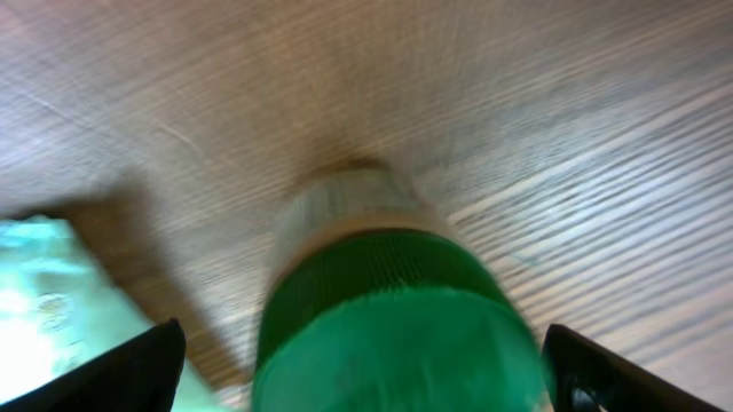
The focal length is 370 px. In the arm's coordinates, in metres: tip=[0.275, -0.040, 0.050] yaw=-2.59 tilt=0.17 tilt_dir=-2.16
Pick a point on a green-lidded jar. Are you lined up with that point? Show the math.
Green-lidded jar: at (395, 333)
Going straight down, the gripper lands at: (339, 234)
Gap right in the image ≈ 0.003 m
Gap up in the image ≈ 0.018 m (measured in the arm's xy plane; from this camera angle, the point appears below the landing spot)
Image right, in the arm's axes = (cos(yaw), sin(yaw)) = (cos(-2.59), sin(-2.59)) = (-0.852, -0.524)
Image up, in the arm's axes = (-sin(yaw), cos(yaw)) = (0.524, -0.852)
Move = gap right × image right + gap up × image up = 0.003 × (-0.852, -0.524) + 0.018 × (0.524, -0.852) = (0.007, -0.017) m
Target = tip + move = (0.275, -0.040) + (0.007, -0.017) = (0.282, -0.057) m
Distance to move = √(0.007² + (-0.017)²) = 0.018 m
Lined up (within 0.02 m)? 0.018 < 0.02, so yes
